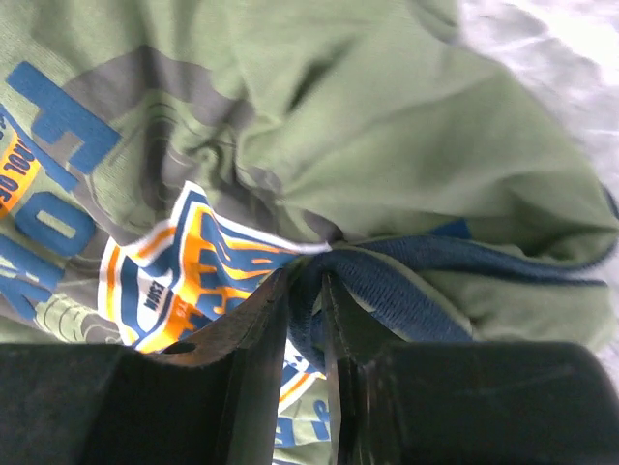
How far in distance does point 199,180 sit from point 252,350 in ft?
0.20

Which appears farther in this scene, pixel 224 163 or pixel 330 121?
pixel 224 163

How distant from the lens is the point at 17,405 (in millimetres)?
31

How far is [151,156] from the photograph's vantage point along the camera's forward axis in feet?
0.39

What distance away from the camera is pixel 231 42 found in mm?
99

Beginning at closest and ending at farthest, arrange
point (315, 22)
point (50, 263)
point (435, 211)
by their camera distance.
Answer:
point (315, 22), point (435, 211), point (50, 263)

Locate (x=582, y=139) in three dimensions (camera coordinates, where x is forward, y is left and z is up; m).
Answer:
(0.115, -0.081, 0.028)

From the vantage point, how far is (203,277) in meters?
0.14

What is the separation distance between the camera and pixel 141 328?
0.17 m

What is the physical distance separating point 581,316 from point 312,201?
0.323ft

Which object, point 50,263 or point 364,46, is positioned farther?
point 50,263

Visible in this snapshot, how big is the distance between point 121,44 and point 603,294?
0.16 m

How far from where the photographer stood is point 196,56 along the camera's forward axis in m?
0.10

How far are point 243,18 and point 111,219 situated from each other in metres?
0.07

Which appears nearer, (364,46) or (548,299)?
(364,46)

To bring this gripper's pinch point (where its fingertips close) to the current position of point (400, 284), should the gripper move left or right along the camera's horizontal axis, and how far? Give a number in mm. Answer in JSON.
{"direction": "right", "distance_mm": 33}

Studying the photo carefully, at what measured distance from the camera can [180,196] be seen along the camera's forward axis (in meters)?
0.13

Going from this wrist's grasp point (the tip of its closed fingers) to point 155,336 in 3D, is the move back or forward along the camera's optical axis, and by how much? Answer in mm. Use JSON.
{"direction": "forward", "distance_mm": 23}

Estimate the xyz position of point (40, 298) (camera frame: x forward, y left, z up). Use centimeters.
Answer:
(16.5, 12.2, -3.0)

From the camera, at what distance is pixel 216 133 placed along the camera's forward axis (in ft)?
0.38

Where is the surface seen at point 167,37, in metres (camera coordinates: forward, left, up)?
(0.101, 0.040, 0.052)

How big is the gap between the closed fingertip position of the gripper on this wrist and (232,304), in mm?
31

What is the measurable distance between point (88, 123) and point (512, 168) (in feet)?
0.39

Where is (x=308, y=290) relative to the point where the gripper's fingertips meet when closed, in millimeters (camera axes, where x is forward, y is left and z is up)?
(-14, -2, -3)

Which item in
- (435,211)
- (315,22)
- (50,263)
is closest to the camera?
(315,22)

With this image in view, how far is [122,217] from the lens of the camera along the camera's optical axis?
116 millimetres

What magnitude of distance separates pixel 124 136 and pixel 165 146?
0.01 m
